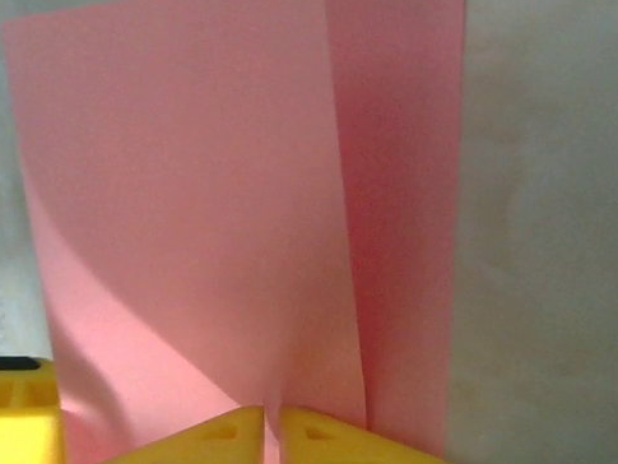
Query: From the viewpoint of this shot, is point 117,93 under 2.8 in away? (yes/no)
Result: No
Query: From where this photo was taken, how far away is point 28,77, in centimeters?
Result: 12.3
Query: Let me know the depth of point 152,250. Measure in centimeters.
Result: 11.3
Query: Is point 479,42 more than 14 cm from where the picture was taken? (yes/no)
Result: No
